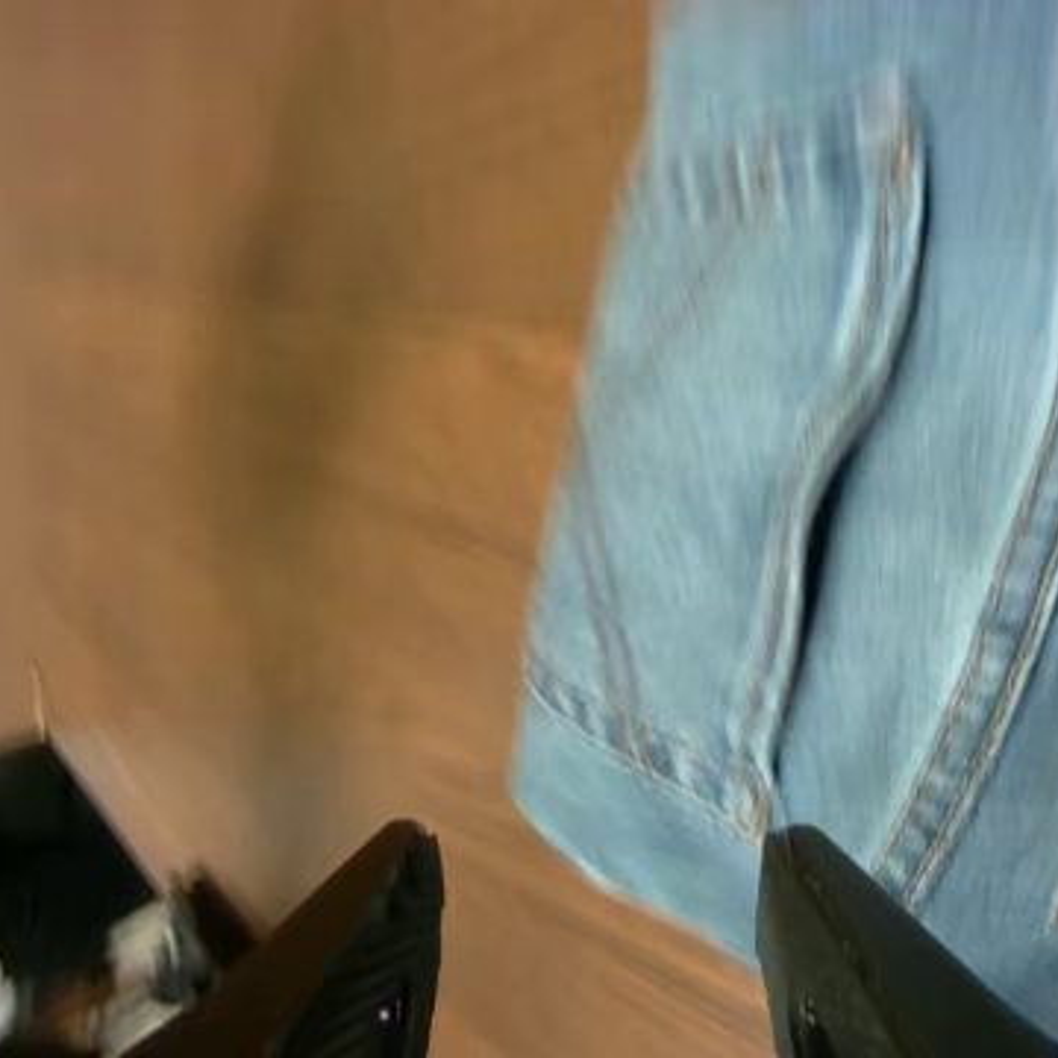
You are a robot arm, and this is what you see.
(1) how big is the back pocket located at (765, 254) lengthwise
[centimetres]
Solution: roughly 19.7 centimeters
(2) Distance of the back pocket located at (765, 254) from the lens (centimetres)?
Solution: roughly 25.4 centimeters
